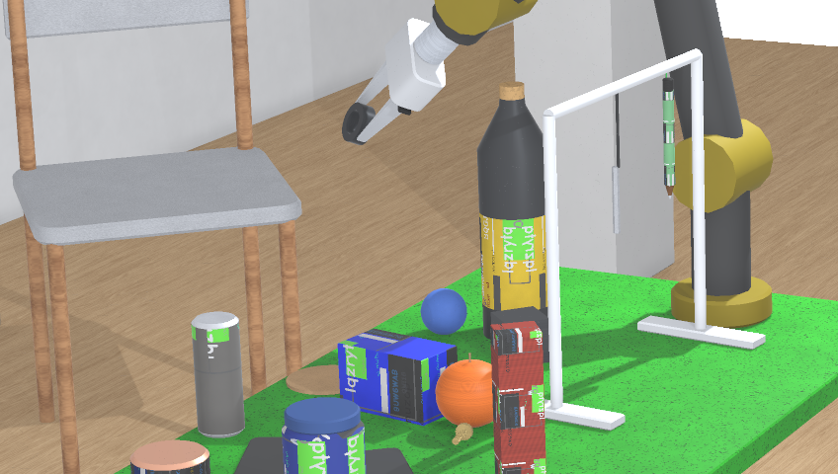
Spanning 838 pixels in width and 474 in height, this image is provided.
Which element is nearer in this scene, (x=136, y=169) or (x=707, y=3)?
(x=707, y=3)

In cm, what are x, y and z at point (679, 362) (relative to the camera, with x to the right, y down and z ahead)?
(30.6, 14.8, 370.8)

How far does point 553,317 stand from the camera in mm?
3505

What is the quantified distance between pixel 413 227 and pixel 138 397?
114.9 centimetres

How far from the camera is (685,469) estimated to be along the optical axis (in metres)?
3.365

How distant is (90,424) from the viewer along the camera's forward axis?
5.527 metres

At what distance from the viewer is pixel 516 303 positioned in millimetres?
3787

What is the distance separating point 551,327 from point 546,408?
0.095 m

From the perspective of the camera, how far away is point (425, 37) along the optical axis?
12.963ft

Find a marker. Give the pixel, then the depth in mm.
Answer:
(668,134), 3656 mm

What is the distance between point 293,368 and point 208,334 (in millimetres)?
1737

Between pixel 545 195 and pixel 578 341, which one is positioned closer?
pixel 545 195

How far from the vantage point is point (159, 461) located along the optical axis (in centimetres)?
335.1

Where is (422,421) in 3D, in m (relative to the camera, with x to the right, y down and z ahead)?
(0.004, 0.206, 3.529)

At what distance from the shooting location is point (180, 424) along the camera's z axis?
5.509 m

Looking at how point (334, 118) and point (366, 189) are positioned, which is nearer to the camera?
point (366, 189)

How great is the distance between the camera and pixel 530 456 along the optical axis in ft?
10.763

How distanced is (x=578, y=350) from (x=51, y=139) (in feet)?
10.870
